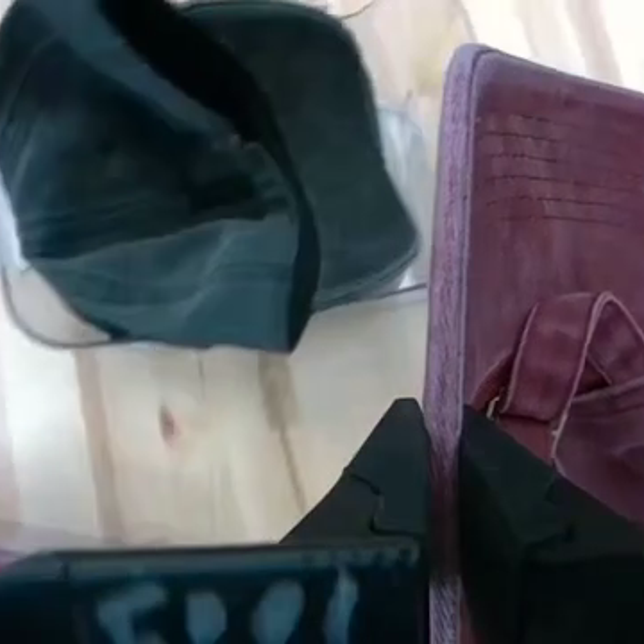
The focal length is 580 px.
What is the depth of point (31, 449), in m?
0.365
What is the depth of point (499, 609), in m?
0.069
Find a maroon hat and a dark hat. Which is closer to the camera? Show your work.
Maroon hat: pixel (628, 271), depth ≈ 18.1 cm
Dark hat: pixel (179, 118), depth ≈ 30.8 cm
Depths: 18.1 < 30.8
Answer: maroon hat
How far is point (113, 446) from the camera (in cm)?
37.0
